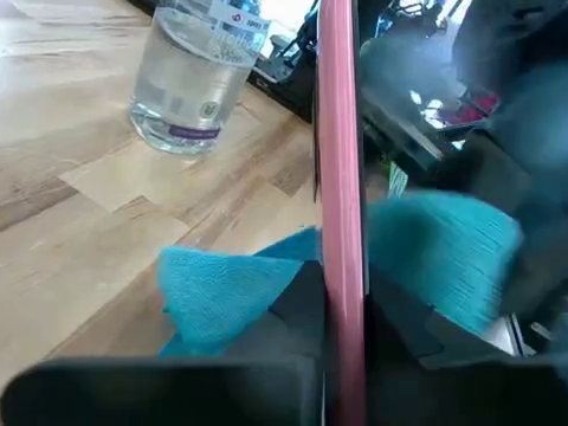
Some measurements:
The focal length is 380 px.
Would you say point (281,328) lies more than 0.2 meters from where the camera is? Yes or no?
no
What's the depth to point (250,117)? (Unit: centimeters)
49.0 centimeters
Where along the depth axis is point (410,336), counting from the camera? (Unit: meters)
0.064 meters
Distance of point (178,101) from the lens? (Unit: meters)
0.322 meters
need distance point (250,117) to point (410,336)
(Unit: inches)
17.8 inches
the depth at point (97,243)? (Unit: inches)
9.4 inches
